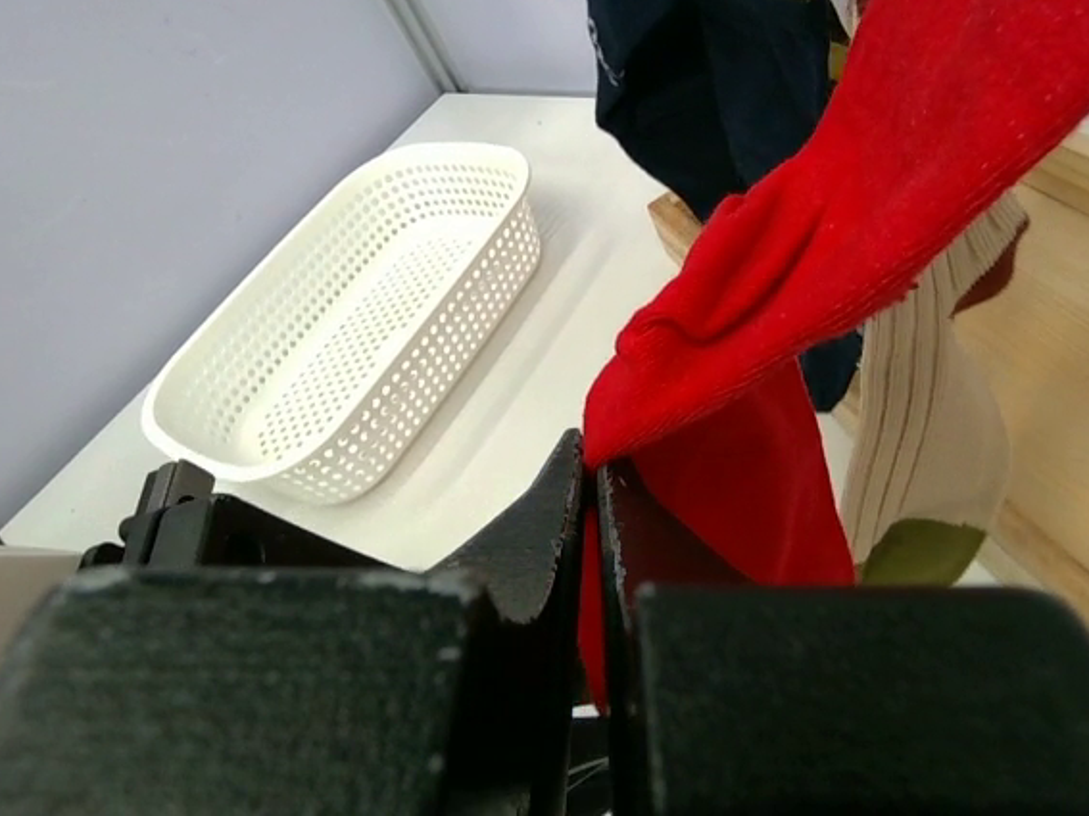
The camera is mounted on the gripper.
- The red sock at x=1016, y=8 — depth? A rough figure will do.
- 92 millimetres
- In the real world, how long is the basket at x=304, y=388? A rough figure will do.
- 342 millimetres
